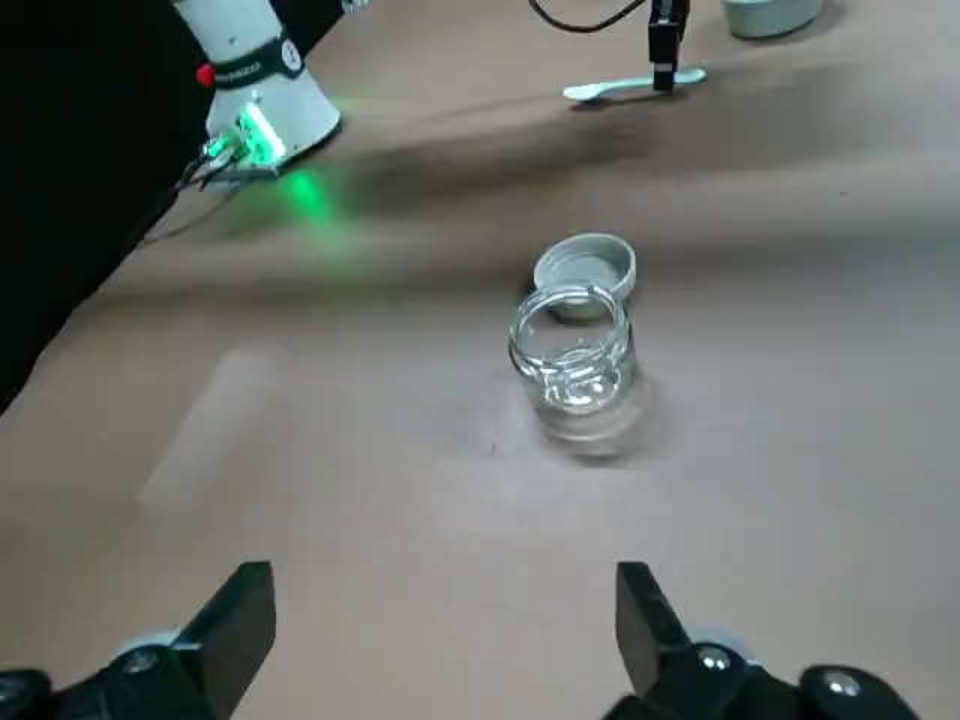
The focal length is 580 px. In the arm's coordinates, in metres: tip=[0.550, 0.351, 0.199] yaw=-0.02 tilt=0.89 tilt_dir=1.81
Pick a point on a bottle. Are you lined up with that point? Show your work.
Bottle: at (573, 362)
Where the gripper would land if lowered straight down: (583, 712)
Gap right in the picture ≈ 0.024 m
Gap up in the picture ≈ 0.200 m
Picture right, in the arm's axes = (cos(yaw), sin(yaw)) = (cos(-0.02), sin(-0.02)) = (1.000, -0.020)
Picture up, in the arm's axes = (-sin(yaw), cos(yaw)) = (0.020, 1.000)
Move = gap right × picture right + gap up × picture up = 0.024 × (1.000, -0.020) + 0.200 × (0.020, 1.000) = (0.028, 0.200) m
Goal = tip + move = (0.550, 0.351) + (0.028, 0.200) = (0.578, 0.551) m
Length of the move = √(0.028² + 0.200²) = 0.202 m
Lined up (within 0.02 m)? 0.202 ≥ 0.02, so no
